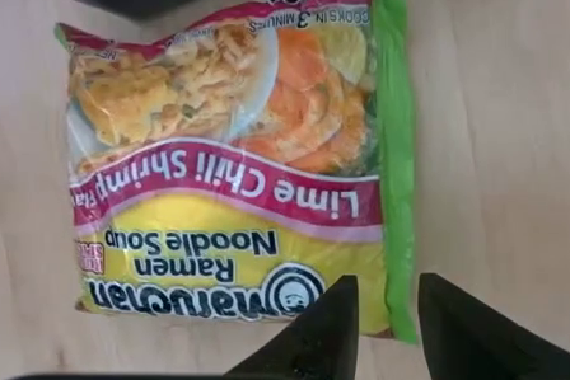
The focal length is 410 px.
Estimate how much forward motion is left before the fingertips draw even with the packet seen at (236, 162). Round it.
0.03 m
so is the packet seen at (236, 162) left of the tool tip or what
yes
